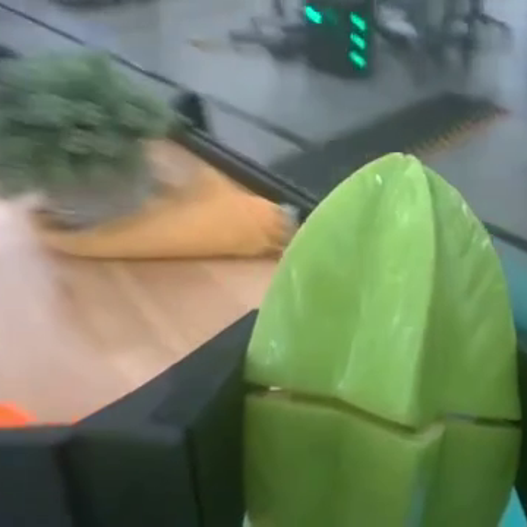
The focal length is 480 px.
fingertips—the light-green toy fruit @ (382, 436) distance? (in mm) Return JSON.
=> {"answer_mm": 35}
